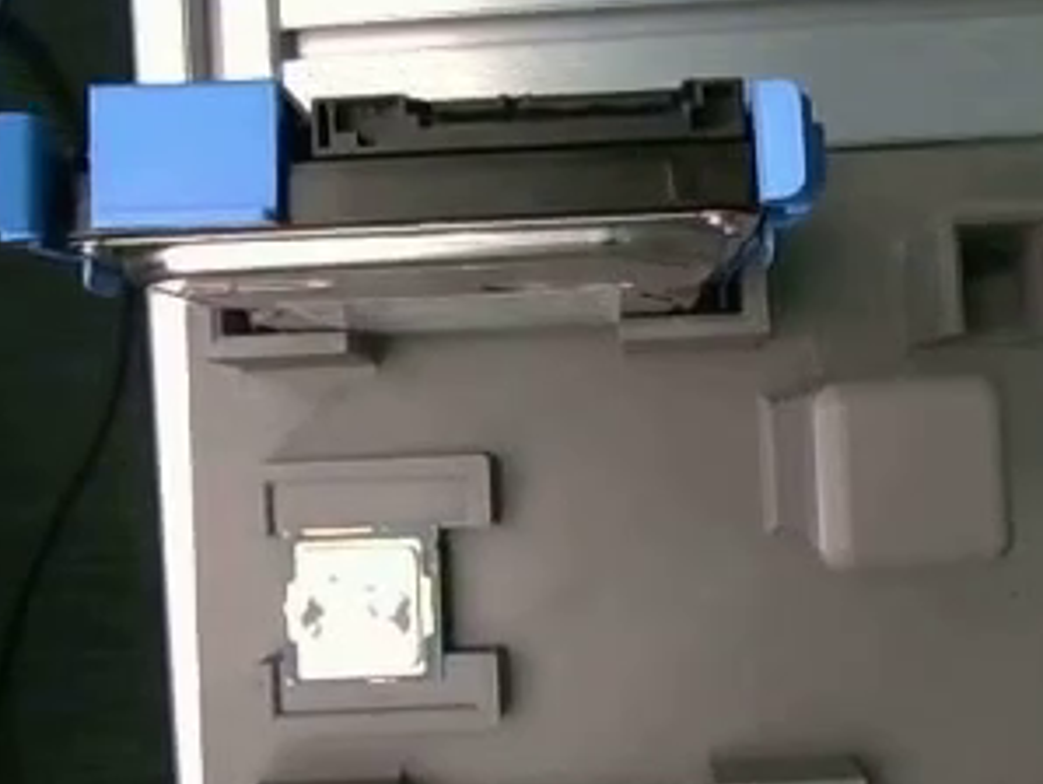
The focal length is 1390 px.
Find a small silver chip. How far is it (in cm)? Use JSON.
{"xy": [369, 582], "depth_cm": 32.6}
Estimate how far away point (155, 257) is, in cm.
20.0
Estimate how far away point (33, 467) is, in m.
1.138
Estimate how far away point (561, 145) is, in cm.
19.6
